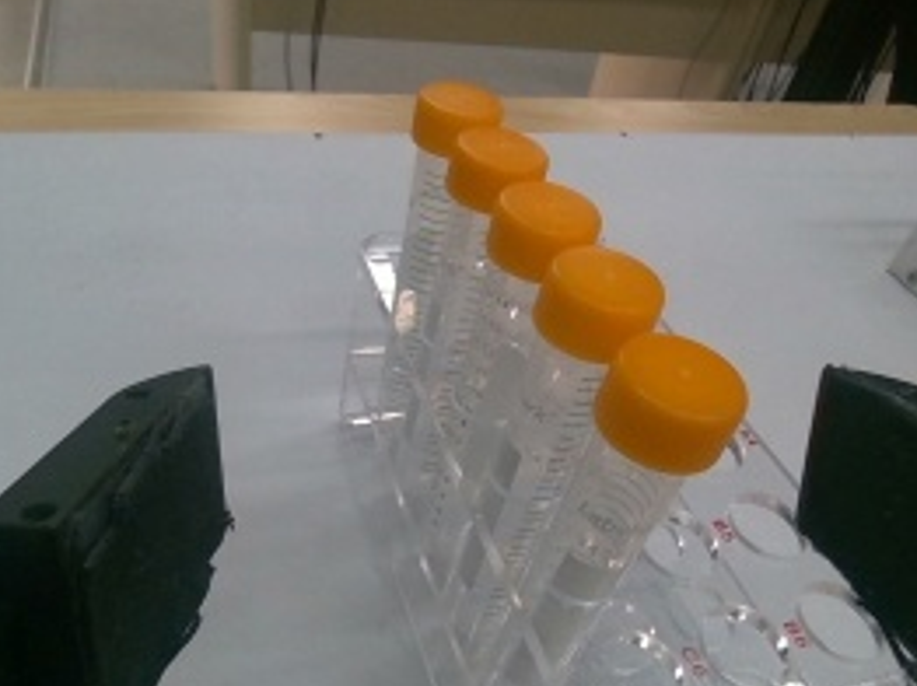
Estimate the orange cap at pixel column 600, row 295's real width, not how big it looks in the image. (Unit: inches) Roughly 0.8 inches
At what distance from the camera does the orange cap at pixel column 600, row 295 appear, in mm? Roughly 125 millimeters
